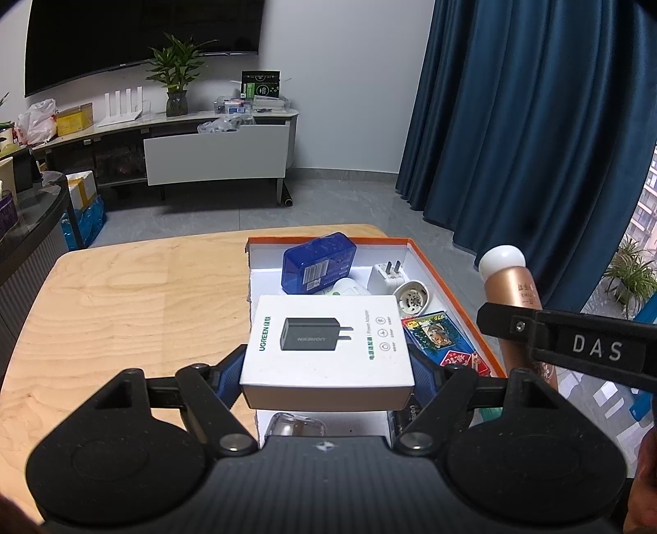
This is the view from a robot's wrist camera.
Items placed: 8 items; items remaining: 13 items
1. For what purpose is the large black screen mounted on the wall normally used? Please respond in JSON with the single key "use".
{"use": "watching television programmes and videos"}
2. What's the distance to the surface at (529, 171) from the camera position? (Unit: inches)
35.3 inches
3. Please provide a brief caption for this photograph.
Gripper holding a UGREEN charger box
4. Compared with the black power adapter at (327, 345), is the surface at (400, 75) closer to the camera? Yes or no?
no
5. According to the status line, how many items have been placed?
8 items
6. For the log: distance between the barcode label at (315, 275) and the black power adapter at (327, 345)? (Unit: inches)
8.7 inches
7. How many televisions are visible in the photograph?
There is one television visible in the photograph.
